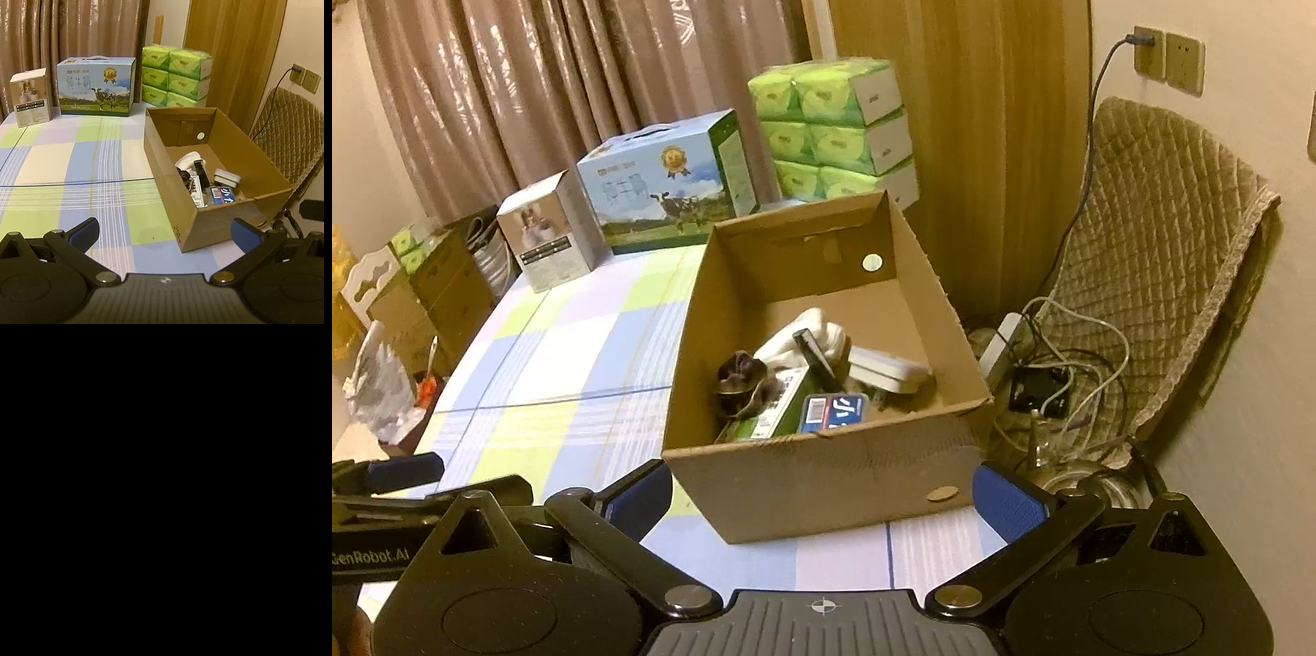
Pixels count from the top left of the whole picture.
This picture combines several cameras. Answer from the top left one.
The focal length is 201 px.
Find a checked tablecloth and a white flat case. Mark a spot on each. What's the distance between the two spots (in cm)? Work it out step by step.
Checked tablecloth: pixel (50, 172), depth ~ 45.7 cm
White flat case: pixel (227, 175), depth ~ 44.3 cm
Gap in the image plane ~ 43.7 cm
Depth gap = 45.7 - 44.3 = 1.4 cm
Distance = sqrt(gap in the image plane**2 + depth gap**2) = sqrt(43.7**2 + 1.4**2) = 43.7 cm
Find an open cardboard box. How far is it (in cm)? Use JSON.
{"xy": [187, 215], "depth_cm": 29.7}
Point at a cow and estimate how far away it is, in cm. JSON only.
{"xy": [101, 97], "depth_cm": 64.8}
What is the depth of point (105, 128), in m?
0.639
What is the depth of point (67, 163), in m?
0.490
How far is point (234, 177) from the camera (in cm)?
43.9
